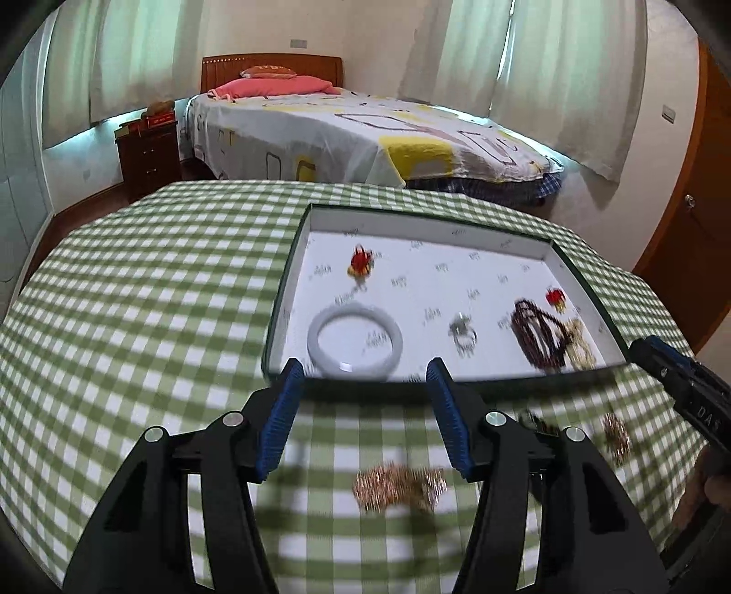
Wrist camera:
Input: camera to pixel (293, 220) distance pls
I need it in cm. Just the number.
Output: 33.3
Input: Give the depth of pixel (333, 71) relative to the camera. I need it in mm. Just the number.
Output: 2081
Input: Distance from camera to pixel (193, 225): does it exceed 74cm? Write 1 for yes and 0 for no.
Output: 0
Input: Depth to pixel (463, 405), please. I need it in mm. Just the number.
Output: 84
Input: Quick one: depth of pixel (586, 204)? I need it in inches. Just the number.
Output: 48.0
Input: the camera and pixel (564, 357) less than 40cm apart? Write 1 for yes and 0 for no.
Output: 1
